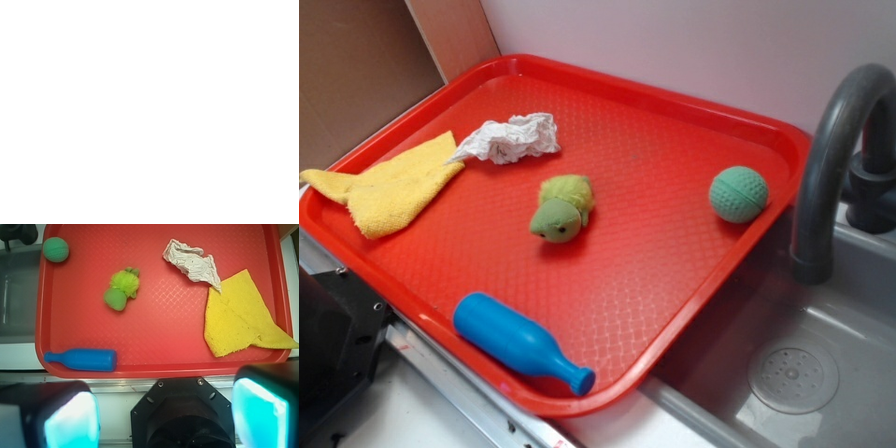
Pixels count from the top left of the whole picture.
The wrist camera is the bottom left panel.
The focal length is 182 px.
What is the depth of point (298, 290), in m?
0.286
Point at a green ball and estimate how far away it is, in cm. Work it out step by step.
Pixel: (55, 250)
Opposite edges: (42, 250), (69, 250)
Size in pixels = 69 − 42 = 27 px
Real size ≈ 4.0 cm
Distance from the camera = focal length × real size ÷ size in pixels = 182 × 4.0 ÷ 27 = 27.0 cm
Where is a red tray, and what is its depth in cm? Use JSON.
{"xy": [165, 229], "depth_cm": 30.0}
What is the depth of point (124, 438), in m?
0.272
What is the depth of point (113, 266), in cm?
29.6
